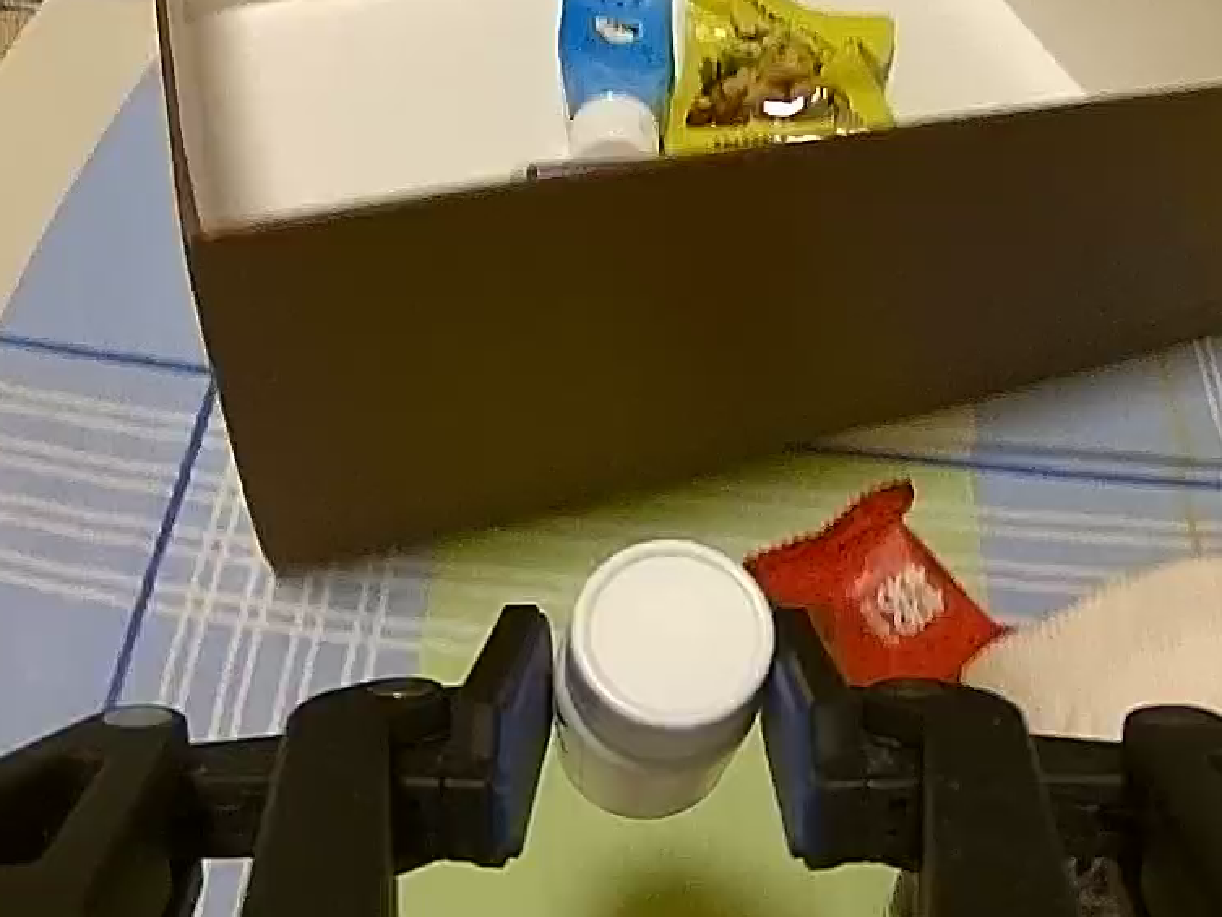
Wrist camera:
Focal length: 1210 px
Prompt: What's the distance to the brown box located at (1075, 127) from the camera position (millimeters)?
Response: 264 millimeters.

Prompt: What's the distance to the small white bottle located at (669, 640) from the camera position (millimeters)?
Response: 135 millimeters.

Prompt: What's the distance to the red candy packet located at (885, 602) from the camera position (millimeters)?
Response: 284 millimeters.

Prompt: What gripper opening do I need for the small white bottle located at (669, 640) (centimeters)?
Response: 2.3 centimeters.

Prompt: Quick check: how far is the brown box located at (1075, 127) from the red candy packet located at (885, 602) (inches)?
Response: 4.8 inches.

